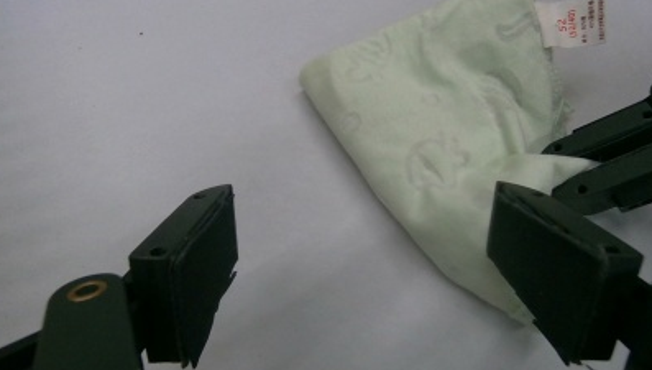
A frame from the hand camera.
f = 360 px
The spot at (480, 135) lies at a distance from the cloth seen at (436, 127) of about 1.6 centimetres.
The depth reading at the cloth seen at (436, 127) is 13.0 centimetres.
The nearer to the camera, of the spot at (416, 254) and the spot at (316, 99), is the spot at (416, 254).
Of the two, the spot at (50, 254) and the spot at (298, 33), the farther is the spot at (298, 33).
